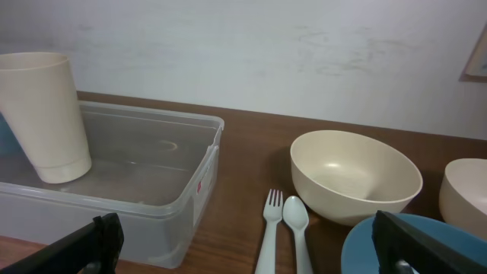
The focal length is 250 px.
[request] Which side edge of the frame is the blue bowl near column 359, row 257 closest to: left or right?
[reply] Right
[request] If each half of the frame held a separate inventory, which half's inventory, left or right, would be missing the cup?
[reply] Right
